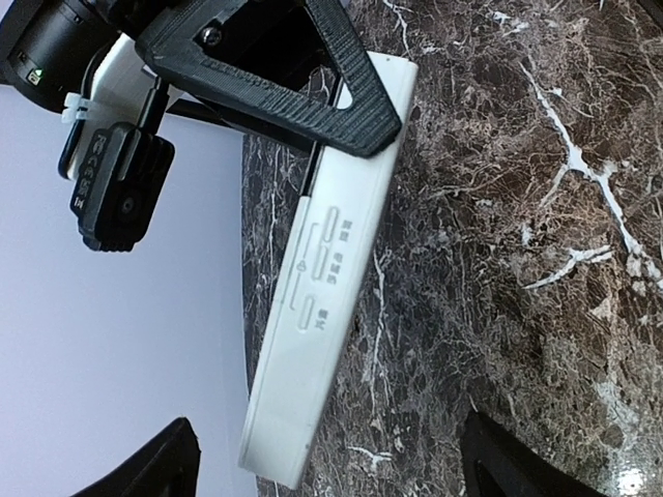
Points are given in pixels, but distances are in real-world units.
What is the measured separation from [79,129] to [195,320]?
56.9 centimetres

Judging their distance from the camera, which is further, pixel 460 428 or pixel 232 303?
pixel 232 303

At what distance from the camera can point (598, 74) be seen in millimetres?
180

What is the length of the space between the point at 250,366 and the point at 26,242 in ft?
1.583

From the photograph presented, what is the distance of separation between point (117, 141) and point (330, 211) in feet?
0.286

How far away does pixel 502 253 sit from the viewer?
24.8 centimetres

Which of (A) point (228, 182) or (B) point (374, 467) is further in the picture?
(A) point (228, 182)

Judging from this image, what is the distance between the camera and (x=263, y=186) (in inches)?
25.08

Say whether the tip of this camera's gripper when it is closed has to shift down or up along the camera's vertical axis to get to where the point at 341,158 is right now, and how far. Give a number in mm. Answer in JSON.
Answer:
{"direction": "up", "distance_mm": 81}

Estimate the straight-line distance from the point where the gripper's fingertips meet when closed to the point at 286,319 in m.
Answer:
0.038

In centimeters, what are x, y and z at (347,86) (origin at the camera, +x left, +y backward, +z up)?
(-0.7, -9.5, 4.7)

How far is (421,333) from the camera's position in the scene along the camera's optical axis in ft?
1.004

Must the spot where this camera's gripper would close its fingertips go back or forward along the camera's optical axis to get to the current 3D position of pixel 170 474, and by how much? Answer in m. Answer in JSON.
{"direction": "back", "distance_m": 0.020}

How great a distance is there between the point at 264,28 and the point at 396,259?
0.890ft

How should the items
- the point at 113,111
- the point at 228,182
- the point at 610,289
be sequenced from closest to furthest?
the point at 113,111 < the point at 610,289 < the point at 228,182

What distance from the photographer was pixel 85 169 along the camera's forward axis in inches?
4.69

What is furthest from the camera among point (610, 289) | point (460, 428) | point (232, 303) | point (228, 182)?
point (228, 182)

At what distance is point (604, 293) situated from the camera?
0.177m

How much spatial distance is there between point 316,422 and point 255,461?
0.098 feet

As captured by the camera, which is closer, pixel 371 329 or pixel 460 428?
pixel 460 428

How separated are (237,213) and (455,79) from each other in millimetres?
566

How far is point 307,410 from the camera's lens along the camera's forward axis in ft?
0.338

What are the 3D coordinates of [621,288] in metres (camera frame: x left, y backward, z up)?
(-0.187, -0.168, -0.024)

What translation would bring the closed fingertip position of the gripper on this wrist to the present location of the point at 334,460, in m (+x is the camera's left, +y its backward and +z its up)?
(-0.011, -0.288, -0.201)

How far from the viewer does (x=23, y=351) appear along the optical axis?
439 millimetres

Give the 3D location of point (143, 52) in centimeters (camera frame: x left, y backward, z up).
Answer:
(5.7, -9.2, 6.3)

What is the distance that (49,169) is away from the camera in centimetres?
55.3
